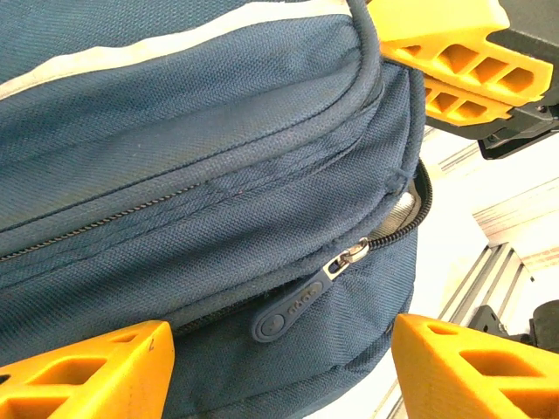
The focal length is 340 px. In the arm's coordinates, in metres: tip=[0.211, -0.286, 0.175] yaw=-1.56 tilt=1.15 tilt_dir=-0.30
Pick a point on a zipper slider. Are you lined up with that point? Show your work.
Zipper slider: pixel (278, 316)
Where the gripper would land, going straight down: (249, 349)
Error right in the picture ≈ 0.003 m
Error up in the picture ≈ 0.008 m
Picture right, in the arm's axes = (cos(yaw), sin(yaw)) = (cos(-1.56), sin(-1.56)) = (0.011, -1.000)
Picture up, in the arm's axes = (-sin(yaw), cos(yaw)) = (1.000, 0.011)
Move = error right · picture right + error up · picture up = 0.003 · (0.011, -1.000) + 0.008 · (1.000, 0.011) = (0.008, -0.003) m
Goal = tip + move = (0.211, -0.286) + (0.008, -0.003) = (0.219, -0.289) m
Length of the move = √(0.008² + (-0.003)²) = 0.009 m
Lined up (within 0.02 m)? 0.009 < 0.02, so yes
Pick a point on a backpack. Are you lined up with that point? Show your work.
Backpack: pixel (212, 175)
Where the gripper would land, going straight down: (249, 349)
Error right in the picture ≈ -0.033 m
Error up in the picture ≈ 0.029 m
Picture right, in the arm's axes = (cos(yaw), sin(yaw)) = (cos(-1.56), sin(-1.56)) = (0.011, -1.000)
Picture up, in the arm's axes = (-sin(yaw), cos(yaw)) = (1.000, 0.011)
Move = error right · picture right + error up · picture up = -0.033 · (0.011, -1.000) + 0.029 · (1.000, 0.011) = (0.029, 0.033) m
Goal = tip + move = (0.211, -0.286) + (0.029, 0.033) = (0.240, -0.253) m
Length of the move = √(0.029² + 0.033²) = 0.044 m
Lined up (within 0.02 m)? 0.044 ≥ 0.02, so no
